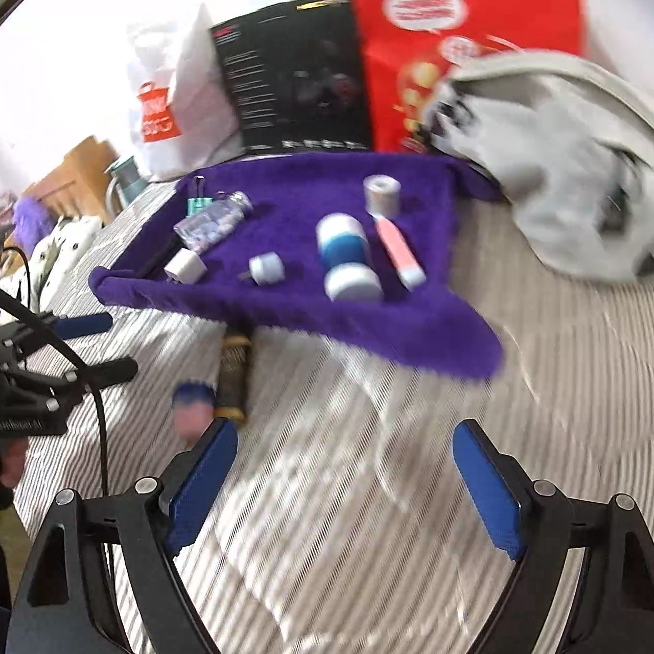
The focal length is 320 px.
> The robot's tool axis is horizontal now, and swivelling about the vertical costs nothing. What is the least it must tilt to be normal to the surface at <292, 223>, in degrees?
89°.
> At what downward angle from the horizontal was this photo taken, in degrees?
54°.
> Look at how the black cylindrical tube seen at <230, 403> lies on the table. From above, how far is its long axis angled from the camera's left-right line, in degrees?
89°.
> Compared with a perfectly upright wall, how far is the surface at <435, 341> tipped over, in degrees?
26°.
